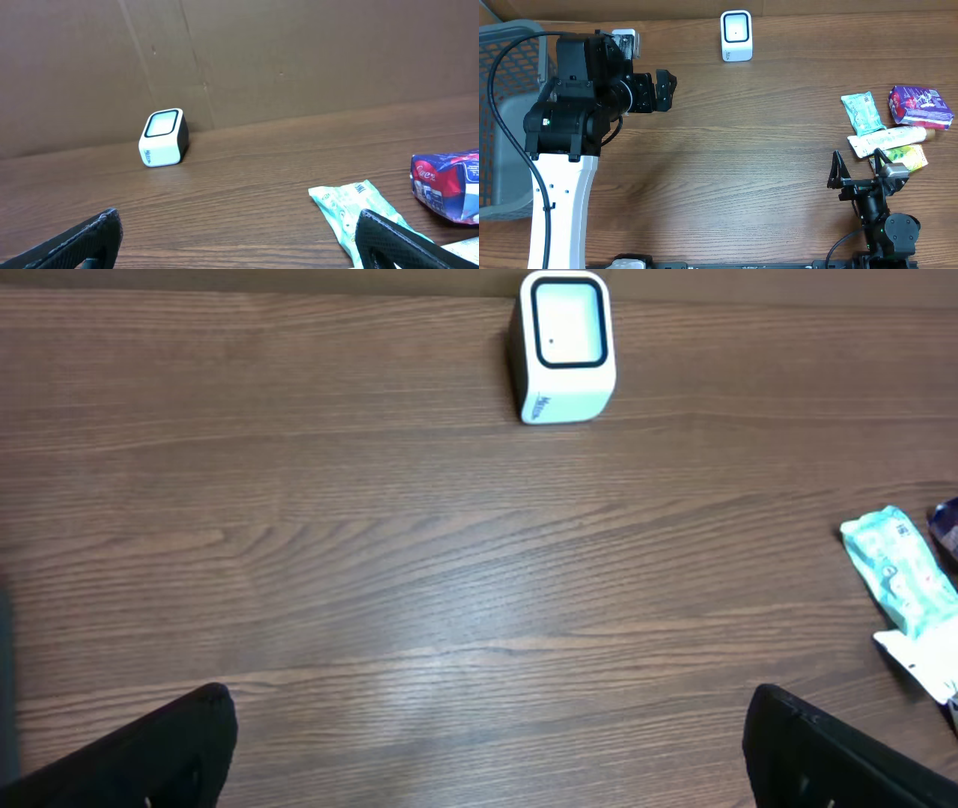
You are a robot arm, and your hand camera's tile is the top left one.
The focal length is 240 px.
Input: Which way is the purple packet seen at (449,188) from the gripper, left or right?
Output: right
Input: What forward advance puts the fingertips level with the purple packet seen at (449,188), in cm?
Output: approx. 11.5 cm
